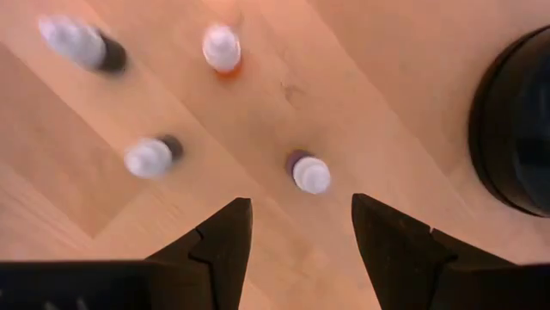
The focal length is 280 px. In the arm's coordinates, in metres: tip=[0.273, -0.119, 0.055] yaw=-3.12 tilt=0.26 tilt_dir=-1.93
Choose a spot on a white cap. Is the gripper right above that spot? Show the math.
White cap: pixel (310, 170)
Where the gripper would land: (282, 173)
Gap right in the picture ≈ 0.011 m
Gap up in the picture ≈ 0.007 m
Picture right, in the arm's axes = (cos(yaw), sin(yaw)) = (cos(-3.12), sin(-3.12)) = (-1.000, -0.022)
Picture up, in the arm's axes = (-sin(yaw), cos(yaw)) = (0.022, -1.000)
Move = gap right × picture right + gap up × picture up = 0.011 × (-1.000, -0.022) + 0.007 × (0.022, -1.000) = (-0.011, -0.007) m
New position = tip + move = (0.273, -0.119) + (-0.011, -0.007) = (0.262, -0.126) m
Length of the move = √((-0.011)² + (-0.007)²) = 0.013 m
Lined up (within 0.02 m)? 0.013 < 0.02, so yes
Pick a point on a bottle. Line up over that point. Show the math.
Bottle: pixel (151, 156)
Where the gripper would land: (282, 173)
Gap right in the picture ≈ -0.067 m
Gap up in the picture ≈ 0.015 m
Picture right, in the arm's axes = (cos(yaw), sin(yaw)) = (cos(-3.12), sin(-3.12)) = (-1.000, -0.022)
Picture up, in the arm's axes = (-sin(yaw), cos(yaw)) = (0.022, -1.000)
Move = gap right × picture right + gap up × picture up = -0.067 × (-1.000, -0.022) + 0.015 × (0.022, -1.000) = (0.067, -0.014) m
New position = tip + move = (0.273, -0.119) + (0.067, -0.014) = (0.340, -0.133) m
Length of the move = √(0.067² + (-0.014)²) = 0.068 m
Lined up before the move (within 0.02 m)? 0.068 ≥ 0.02, so no
